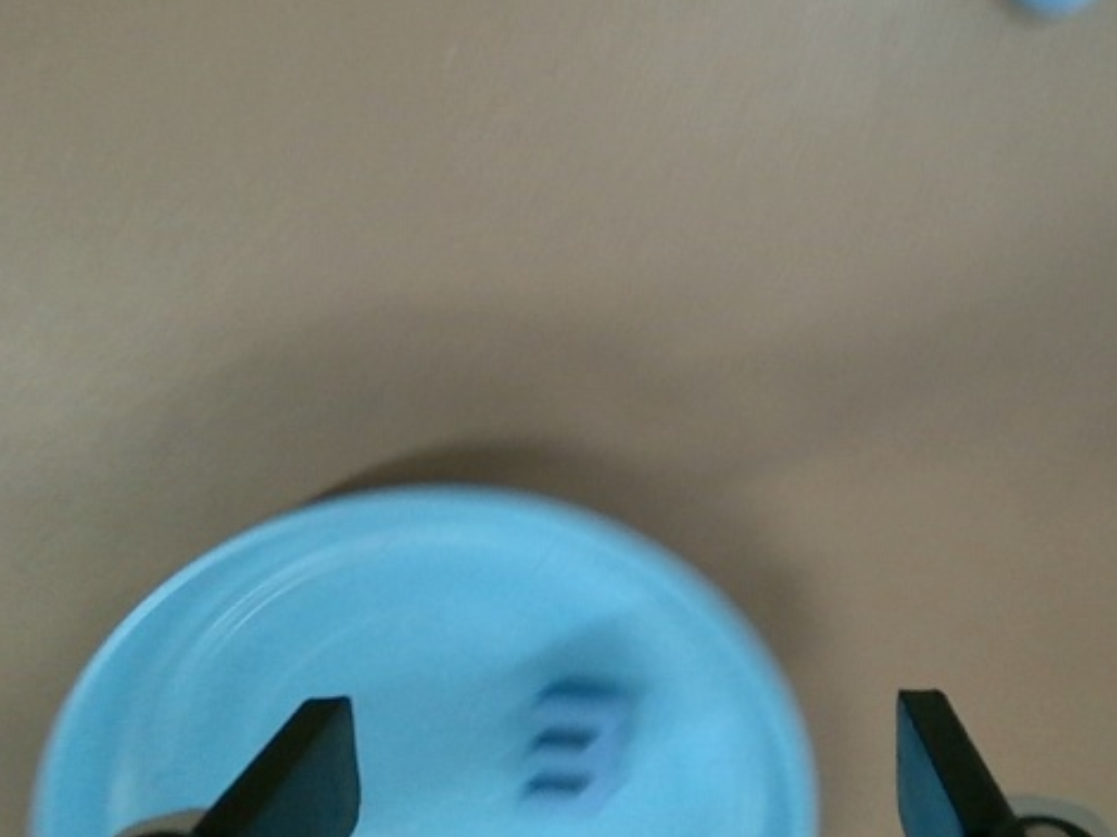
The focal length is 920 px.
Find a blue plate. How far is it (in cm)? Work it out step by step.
Location: (488, 621)
Edges: (60, 714), (797, 714)
Apparent size = 797 − 60 = 737 px
True size ≈ 18.3 cm
Depth = focal length × true size / apparent size = 920 × 18.3 / 737 = 22.8 cm
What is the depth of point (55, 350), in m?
0.232
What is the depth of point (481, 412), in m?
0.246
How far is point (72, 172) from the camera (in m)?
0.225
